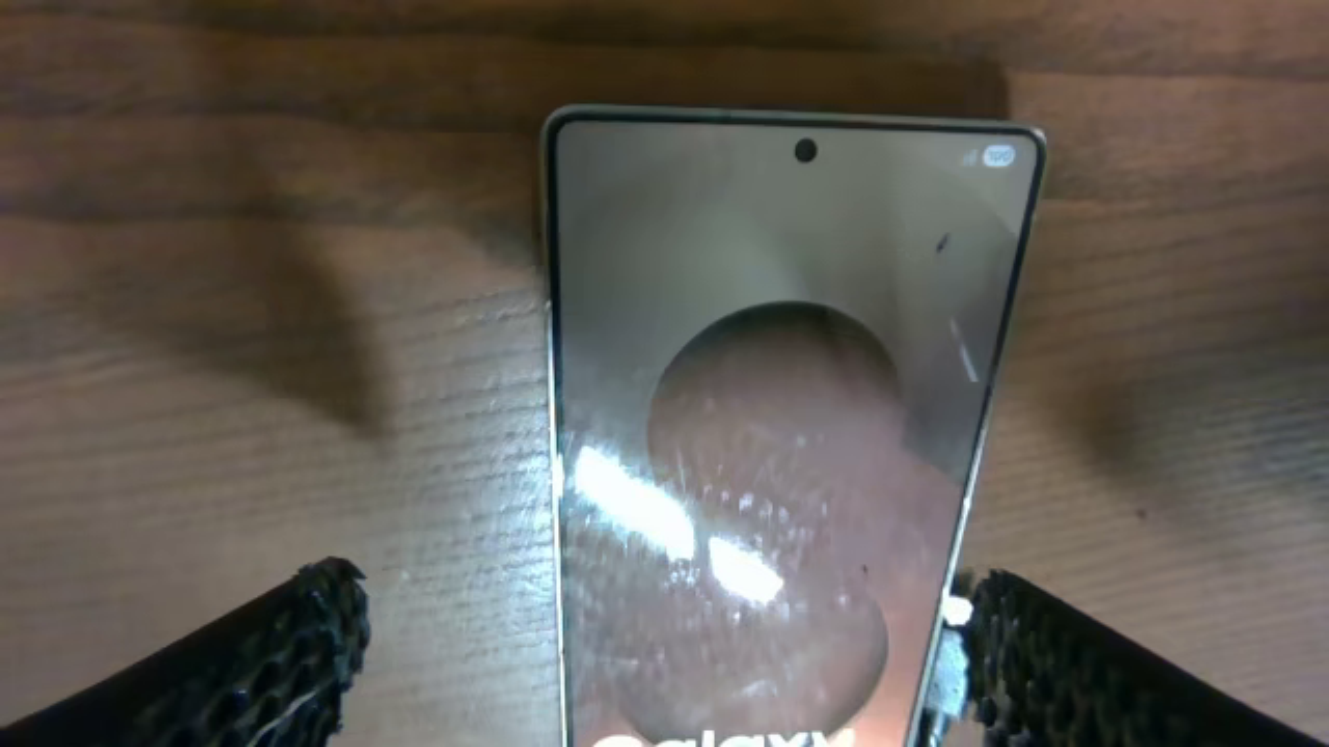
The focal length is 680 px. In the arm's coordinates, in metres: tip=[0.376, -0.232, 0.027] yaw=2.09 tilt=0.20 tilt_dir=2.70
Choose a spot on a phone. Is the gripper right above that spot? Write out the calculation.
Phone: at (785, 247)
Spot straight below the gripper: (638, 511)
Error right in the picture ≈ 0.022 m
Error up in the picture ≈ 0.047 m
Picture right, in the arm's axes = (cos(yaw), sin(yaw)) = (cos(2.09), sin(2.09)) = (-0.496, 0.868)
Picture up, in the arm's axes = (-sin(yaw), cos(yaw)) = (-0.868, -0.496)
Move = error right · picture right + error up · picture up = 0.022 · (-0.496, 0.868) + 0.047 · (-0.868, -0.496) = (-0.052, -0.004) m
Target = tip + move = (0.376, -0.232) + (-0.052, -0.004) = (0.324, -0.236) m
Length of the move = √((-0.052)² + (-0.004)²) = 0.052 m
Lined up (within 0.02 m)? 0.052 ≥ 0.02, so no
